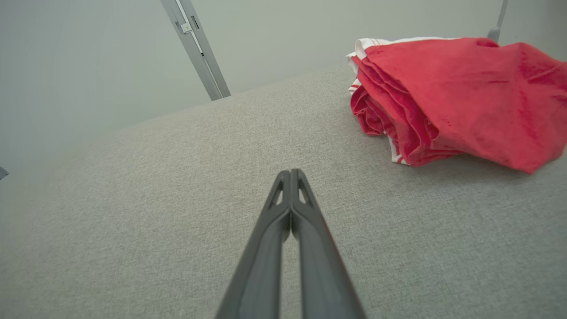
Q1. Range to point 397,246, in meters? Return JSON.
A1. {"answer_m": 0.161}

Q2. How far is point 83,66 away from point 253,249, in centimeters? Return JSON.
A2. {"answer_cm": 92.5}

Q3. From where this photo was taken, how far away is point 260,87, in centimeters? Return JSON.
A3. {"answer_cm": 44.8}

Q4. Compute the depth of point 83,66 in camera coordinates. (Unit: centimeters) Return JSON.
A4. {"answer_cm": 66.9}

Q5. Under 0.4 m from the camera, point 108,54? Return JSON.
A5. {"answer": false}

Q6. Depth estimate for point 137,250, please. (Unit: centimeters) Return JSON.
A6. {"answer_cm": 20.7}

